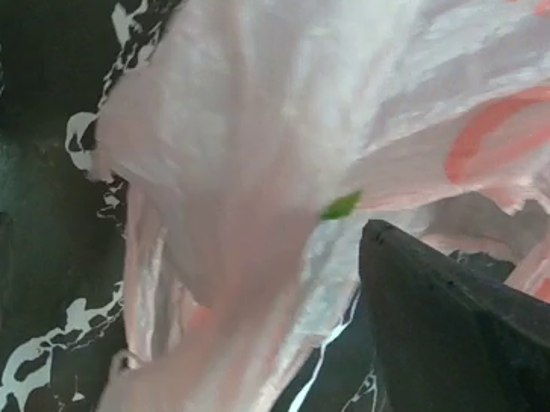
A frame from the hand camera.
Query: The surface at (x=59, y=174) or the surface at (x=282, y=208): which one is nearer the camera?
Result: surface at (x=282, y=208)
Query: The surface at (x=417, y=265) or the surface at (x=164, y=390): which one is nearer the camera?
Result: surface at (x=417, y=265)
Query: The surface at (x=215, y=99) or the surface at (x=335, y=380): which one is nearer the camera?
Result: surface at (x=215, y=99)
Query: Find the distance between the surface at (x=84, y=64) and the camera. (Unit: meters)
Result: 0.156
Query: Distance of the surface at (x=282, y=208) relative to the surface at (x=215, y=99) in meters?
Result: 0.025
